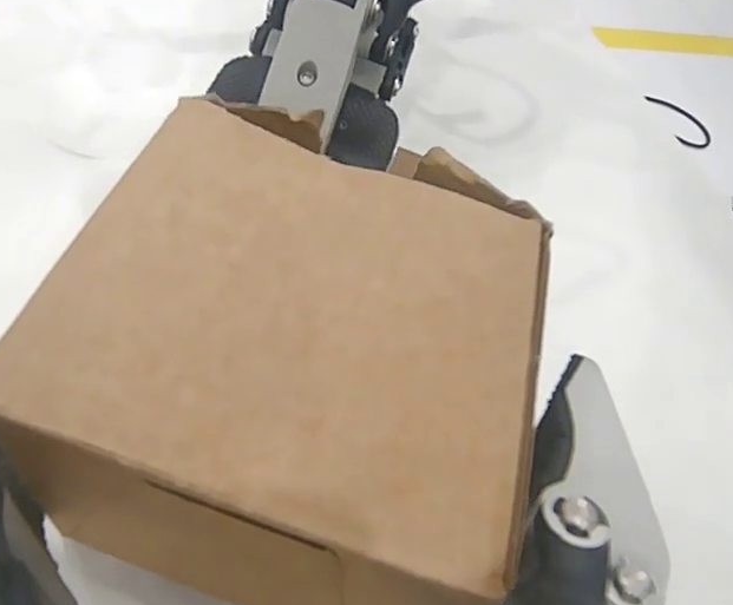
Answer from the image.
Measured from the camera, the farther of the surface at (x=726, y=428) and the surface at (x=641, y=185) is the surface at (x=641, y=185).
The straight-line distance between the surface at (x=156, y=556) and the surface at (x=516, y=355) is 80 mm.
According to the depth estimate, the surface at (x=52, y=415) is 73 mm from the camera.
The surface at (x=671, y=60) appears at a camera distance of 1693 mm.
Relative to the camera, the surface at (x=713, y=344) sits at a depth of 238 mm.
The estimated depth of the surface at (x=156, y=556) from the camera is 106 mm.
